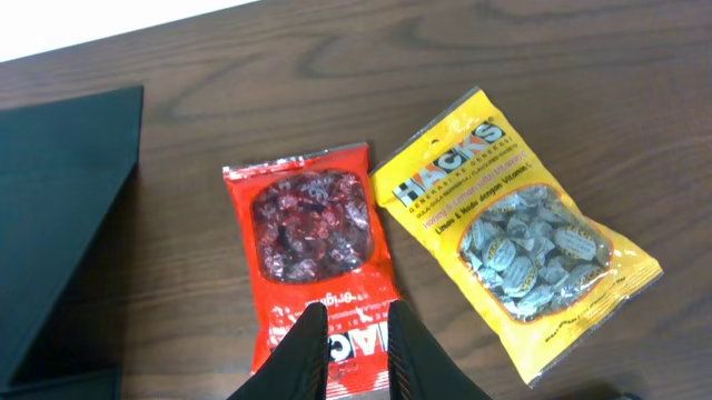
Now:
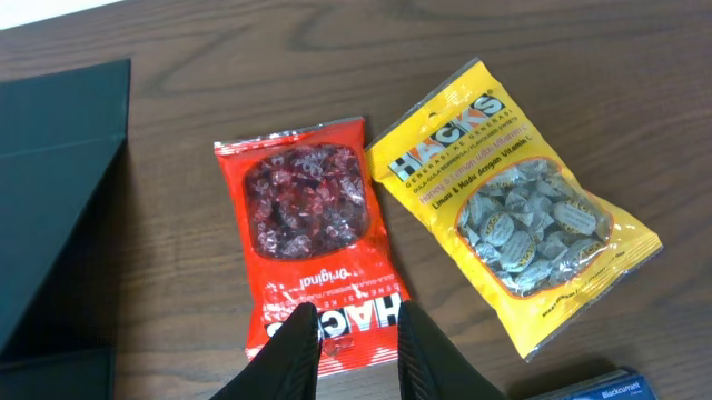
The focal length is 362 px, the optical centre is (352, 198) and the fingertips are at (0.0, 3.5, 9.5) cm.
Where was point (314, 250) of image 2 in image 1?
[320, 274]
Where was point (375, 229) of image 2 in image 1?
[379, 254]
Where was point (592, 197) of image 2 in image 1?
[592, 223]
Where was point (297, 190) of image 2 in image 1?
[303, 214]
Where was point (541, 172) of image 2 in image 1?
[541, 198]
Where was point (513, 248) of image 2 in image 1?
[515, 273]
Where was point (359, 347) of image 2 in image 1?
[363, 371]
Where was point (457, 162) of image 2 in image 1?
[459, 188]
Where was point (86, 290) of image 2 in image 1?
[94, 311]
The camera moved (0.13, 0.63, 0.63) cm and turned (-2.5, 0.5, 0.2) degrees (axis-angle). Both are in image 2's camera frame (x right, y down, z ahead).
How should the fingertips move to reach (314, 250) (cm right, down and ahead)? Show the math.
Same point in image 1: (320, 274)
Lens distortion: small
Without the rotation = (320, 274) rotated by (2.5, -0.5, -0.2) degrees = (317, 258)
Shift in y = 258 − 250 = 8 px, too small to triangulate
Depth by eye ≈ 23.3 cm
Right of the camera = (x − centre x) × depth / focal length = (314 − 352) × 23.3 / 362 = -2.4 cm
Down from the camera = (y − centre y) × depth / focal length = (250 − 198) × 23.3 / 362 = 3.3 cm
Offset = (right, down, depth) − fingertips = (-2.4, 3.3, 23.3) − (0.0, 3.5, 9.5) = (-2.4, -0.2, 13.8) cm
Between the fingers? no
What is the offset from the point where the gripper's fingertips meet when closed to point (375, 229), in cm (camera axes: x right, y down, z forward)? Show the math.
Same point in image 1: (379, 254)
Lens distortion: small
Without the rotation = (379, 254) rotated by (2.5, -0.5, -0.2) degrees = (376, 238)
Shift in y = 238 − 229 = 9 px, too small to triangulate
Depth by eye ≈ 24.0 cm
Right of the camera = (x − centre x) × depth / focal length = (375 − 352) × 24.0 / 362 = 1.5 cm
Down from the camera = (y − centre y) × depth / focal length = (229 − 198) × 24.0 / 362 = 2.1 cm
Offset = (right, down, depth) − fingertips = (1.5, 2.1, 24.0) − (0.0, 3.5, 9.5) = (1.5, -1.4, 14.5) cm
Between the fingers? no
